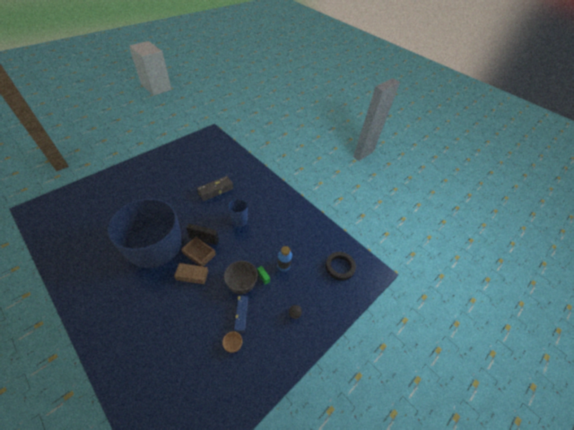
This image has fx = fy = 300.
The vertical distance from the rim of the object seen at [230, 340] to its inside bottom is 2.2 centimeters.
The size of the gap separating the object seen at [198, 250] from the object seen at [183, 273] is 1.1 centimeters.
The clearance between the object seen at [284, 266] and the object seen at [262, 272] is 5.5 centimeters.
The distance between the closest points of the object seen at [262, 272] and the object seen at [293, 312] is 11.9 centimeters.
